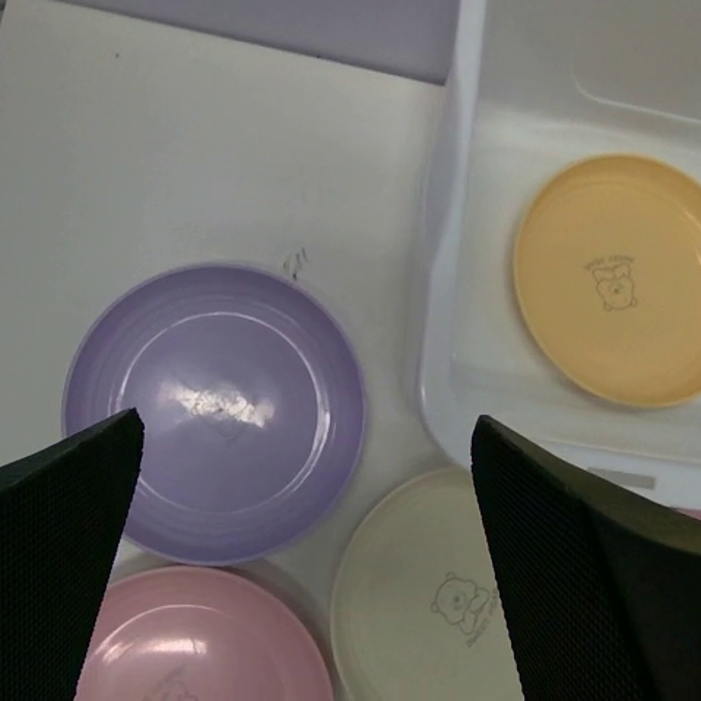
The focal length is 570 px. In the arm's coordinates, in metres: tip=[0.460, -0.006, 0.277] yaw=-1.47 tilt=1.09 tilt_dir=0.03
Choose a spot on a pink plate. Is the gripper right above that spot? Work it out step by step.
Pink plate: pixel (184, 634)
Where the gripper would land: (270, 451)
Gap right in the image ≈ -0.053 m
Gap up in the image ≈ -0.120 m
Image right, in the arm's axes = (cos(yaw), sin(yaw)) = (cos(-1.47), sin(-1.47)) = (0.101, -0.995)
Image up, in the arm's axes = (-sin(yaw), cos(yaw)) = (0.995, 0.101)
Move = gap right × image right + gap up × image up = -0.053 × (0.101, -0.995) + (-0.120) × (0.995, 0.101) = (-0.125, 0.041) m
Target = tip + move = (0.460, -0.006) + (-0.125, 0.041) = (0.335, 0.035) m
Length of the move = √((-0.125)² + 0.041²) = 0.132 m
Lined up (within 0.02 m)? 0.132 ≥ 0.02, so no
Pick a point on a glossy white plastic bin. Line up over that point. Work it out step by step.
Glossy white plastic bin: pixel (557, 83)
Where the gripper would land: (270, 451)
Gap right in the image ≈ 0.206 m
Gap up in the image ≈ 0.278 m
Image right, in the arm's axes = (cos(yaw), sin(yaw)) = (cos(-1.47), sin(-1.47)) = (0.101, -0.995)
Image up, in the arm's axes = (-sin(yaw), cos(yaw)) = (0.995, 0.101)
Move = gap right × image right + gap up × image up = 0.206 × (0.101, -0.995) + 0.278 × (0.995, 0.101) = (0.297, -0.177) m
Target = tip + move = (0.460, -0.006) + (0.297, -0.177) = (0.757, -0.183) m
Length of the move = √(0.297² + (-0.177)²) = 0.346 m
Lined up already (within 0.02 m)? 0.346 ≥ 0.02, so no
